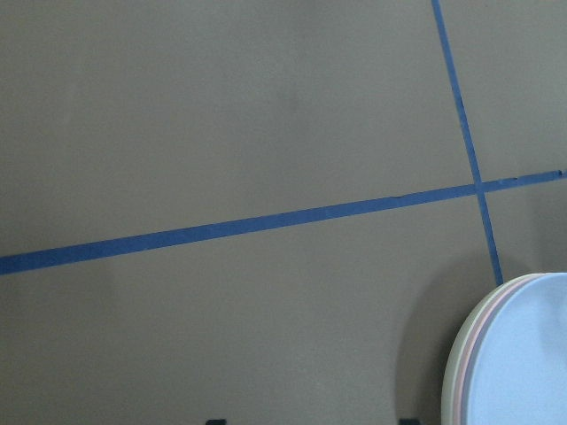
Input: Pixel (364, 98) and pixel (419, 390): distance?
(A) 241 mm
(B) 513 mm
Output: (A)
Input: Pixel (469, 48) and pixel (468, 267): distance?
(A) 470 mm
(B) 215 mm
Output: (B)
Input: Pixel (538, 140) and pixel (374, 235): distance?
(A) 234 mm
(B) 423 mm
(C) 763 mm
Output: (A)
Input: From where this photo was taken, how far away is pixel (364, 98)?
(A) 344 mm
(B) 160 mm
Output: (A)
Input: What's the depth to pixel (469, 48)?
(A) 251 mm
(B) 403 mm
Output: (B)
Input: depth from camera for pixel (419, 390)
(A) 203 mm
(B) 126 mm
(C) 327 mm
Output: (C)
